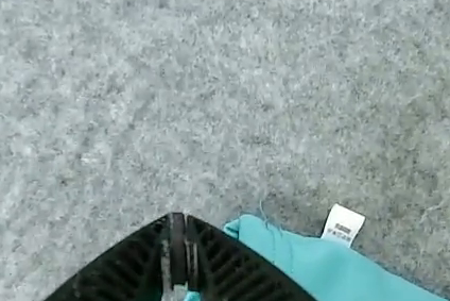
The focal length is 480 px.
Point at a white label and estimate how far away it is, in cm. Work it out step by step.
Position in the image: (342, 223)
Opposite edges: (326, 219), (357, 233)
Apparent span = √((357 − 326)² + (233 − 219)²) = 34 px
Actual span ≈ 1.3 cm
Depth = focal length × actual span / apparent span = 480 × 1.3 / 34 = 18.4 cm
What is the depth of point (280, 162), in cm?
18.4
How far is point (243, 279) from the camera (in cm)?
10.3
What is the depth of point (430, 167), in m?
0.194
